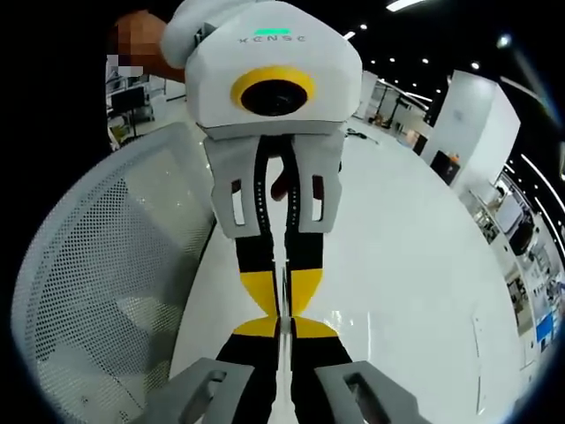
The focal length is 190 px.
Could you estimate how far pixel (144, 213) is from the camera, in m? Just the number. 0.180
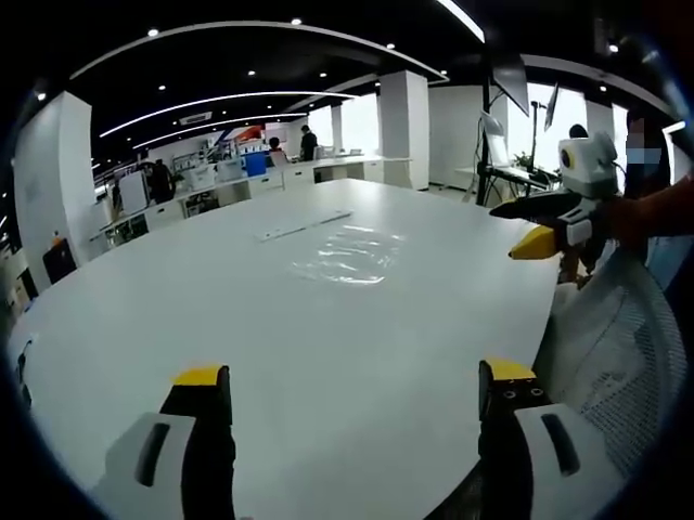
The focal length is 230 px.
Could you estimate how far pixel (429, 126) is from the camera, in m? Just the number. 4.402
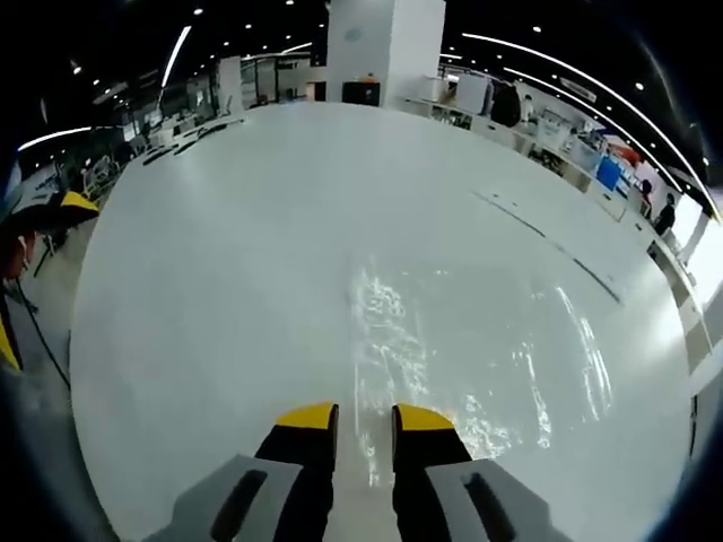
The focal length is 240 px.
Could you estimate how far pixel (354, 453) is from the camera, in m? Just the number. 0.111
